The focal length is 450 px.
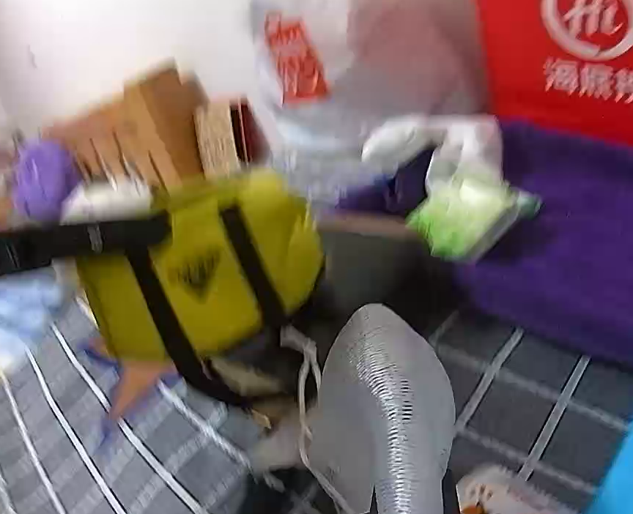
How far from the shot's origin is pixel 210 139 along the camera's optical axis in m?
0.934

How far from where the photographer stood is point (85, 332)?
1.281 feet

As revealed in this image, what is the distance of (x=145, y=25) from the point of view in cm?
92.7

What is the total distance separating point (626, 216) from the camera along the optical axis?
290mm

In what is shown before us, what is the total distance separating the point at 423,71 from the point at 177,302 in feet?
1.112

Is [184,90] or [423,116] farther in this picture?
[184,90]

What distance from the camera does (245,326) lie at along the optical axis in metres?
0.200

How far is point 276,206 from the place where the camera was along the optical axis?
207 mm

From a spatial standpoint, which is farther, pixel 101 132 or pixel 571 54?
pixel 101 132

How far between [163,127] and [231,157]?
0.183m

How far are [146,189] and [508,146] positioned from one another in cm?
108.0

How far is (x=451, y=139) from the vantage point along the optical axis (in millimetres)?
357

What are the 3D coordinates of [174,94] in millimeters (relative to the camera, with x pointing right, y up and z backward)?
(-319, 366, -916)

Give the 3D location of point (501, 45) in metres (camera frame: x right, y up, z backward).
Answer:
(0.157, 0.210, -0.370)

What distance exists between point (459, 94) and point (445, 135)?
10.6cm

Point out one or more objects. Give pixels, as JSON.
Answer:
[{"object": "white drawstring", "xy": [304, 401]}]

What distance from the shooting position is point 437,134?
358 mm

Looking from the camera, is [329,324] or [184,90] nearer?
[329,324]
